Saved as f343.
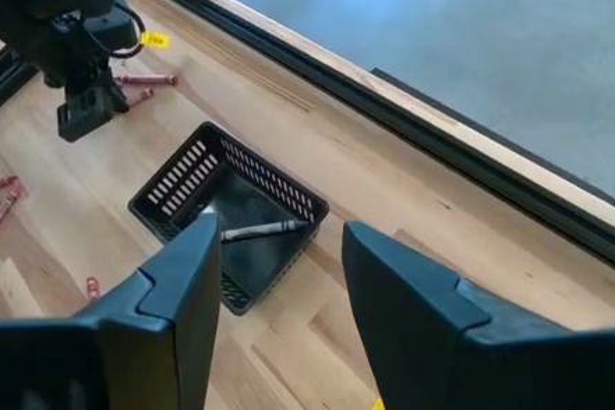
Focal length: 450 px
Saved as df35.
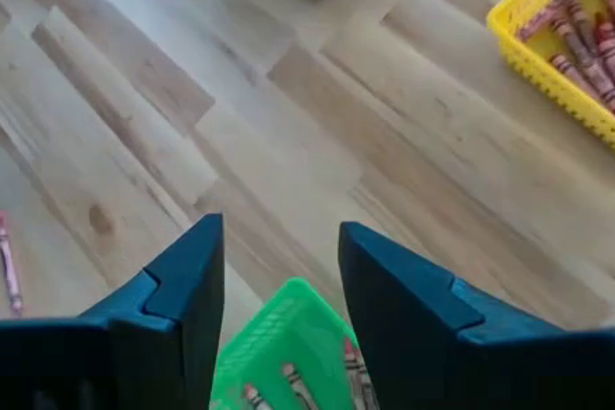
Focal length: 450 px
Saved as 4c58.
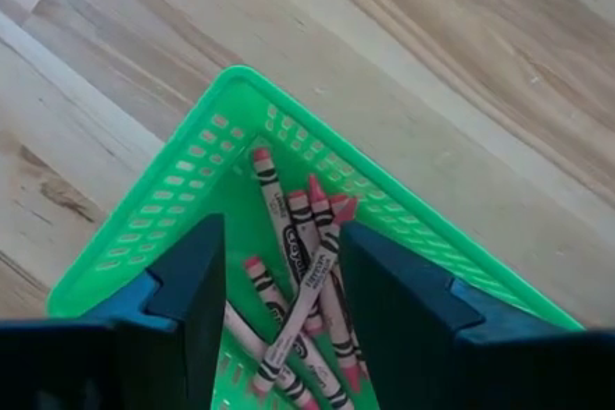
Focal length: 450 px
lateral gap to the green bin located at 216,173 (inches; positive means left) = +1.1
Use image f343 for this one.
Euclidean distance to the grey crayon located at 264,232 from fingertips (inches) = 12.3
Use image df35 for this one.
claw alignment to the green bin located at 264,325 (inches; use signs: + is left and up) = (+0.1, -6.1)
